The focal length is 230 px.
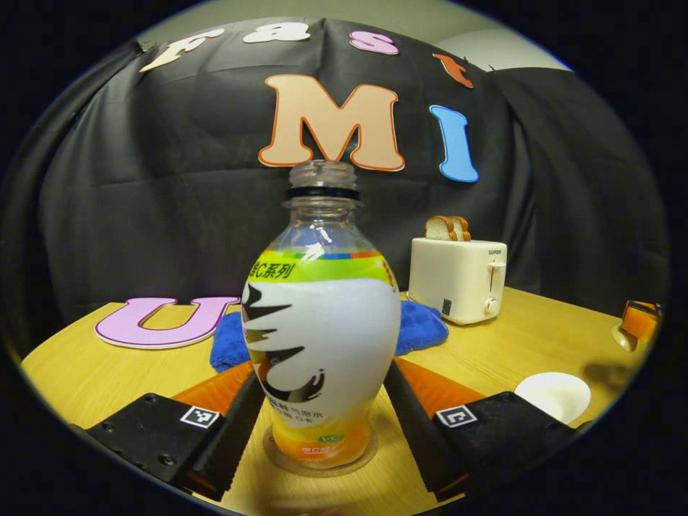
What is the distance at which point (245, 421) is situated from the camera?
0.073 meters

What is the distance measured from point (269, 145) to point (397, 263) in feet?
1.441

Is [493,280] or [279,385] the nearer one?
[279,385]

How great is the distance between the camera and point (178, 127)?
353 millimetres

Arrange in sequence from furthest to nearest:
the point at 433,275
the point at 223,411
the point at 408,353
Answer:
the point at 433,275, the point at 408,353, the point at 223,411

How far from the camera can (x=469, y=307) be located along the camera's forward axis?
32.6 cm

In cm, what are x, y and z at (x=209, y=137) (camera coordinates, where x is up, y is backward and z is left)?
(31.6, -38.8, 29.8)

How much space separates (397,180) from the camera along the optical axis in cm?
52.7

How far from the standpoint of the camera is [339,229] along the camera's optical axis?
9.0cm

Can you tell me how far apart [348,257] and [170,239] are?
510 mm

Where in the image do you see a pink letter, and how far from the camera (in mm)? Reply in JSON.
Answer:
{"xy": [147, 335], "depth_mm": 250}

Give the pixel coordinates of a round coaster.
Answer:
(319,467)

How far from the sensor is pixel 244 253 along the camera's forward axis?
47.1 cm

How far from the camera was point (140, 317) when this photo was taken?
0.306 m

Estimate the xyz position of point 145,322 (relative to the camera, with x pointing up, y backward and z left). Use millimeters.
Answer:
(-138, -296, 373)

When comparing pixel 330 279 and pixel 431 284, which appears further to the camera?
pixel 431 284

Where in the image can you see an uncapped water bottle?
(321, 344)

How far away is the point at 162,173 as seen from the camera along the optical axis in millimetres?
370

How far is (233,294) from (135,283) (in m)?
0.269

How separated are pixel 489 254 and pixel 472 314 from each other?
115 millimetres
